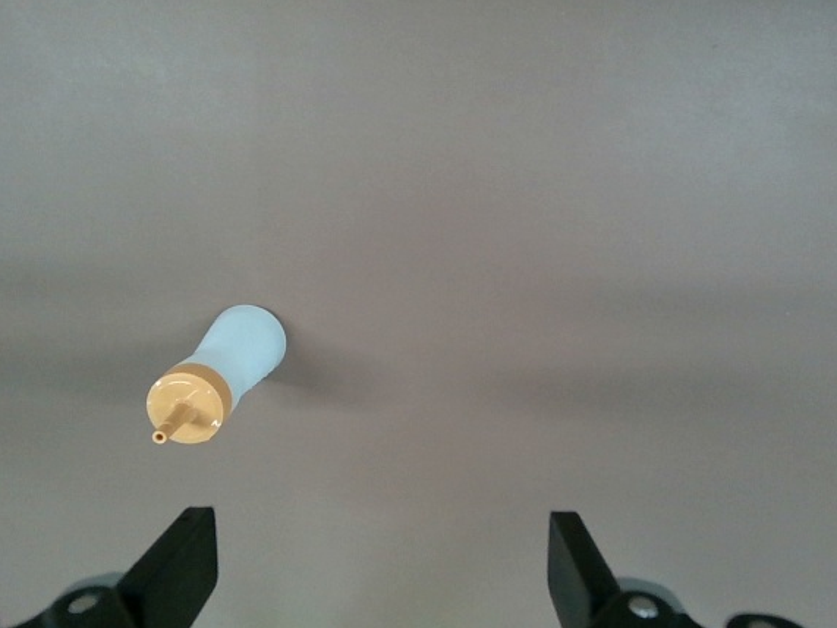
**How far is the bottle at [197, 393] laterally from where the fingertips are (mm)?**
141 millimetres left

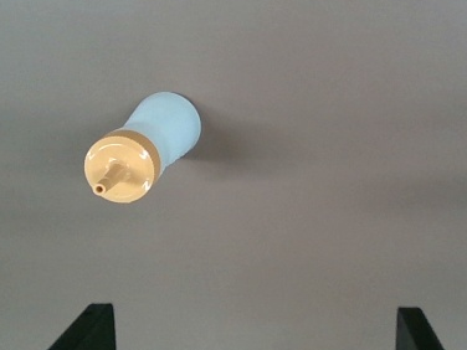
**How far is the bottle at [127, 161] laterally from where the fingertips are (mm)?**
110 millimetres left

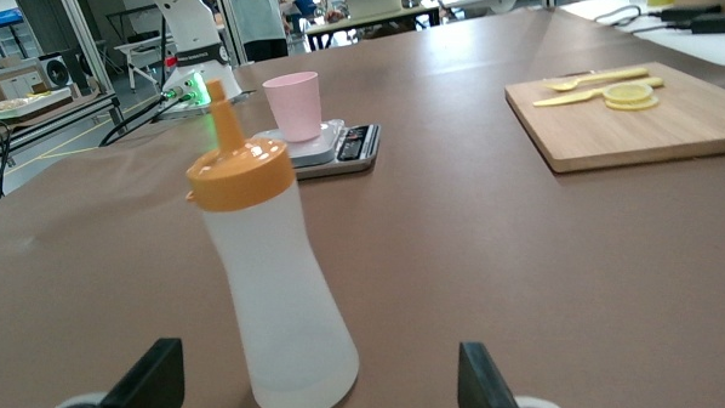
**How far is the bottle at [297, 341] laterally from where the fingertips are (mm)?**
21 millimetres left

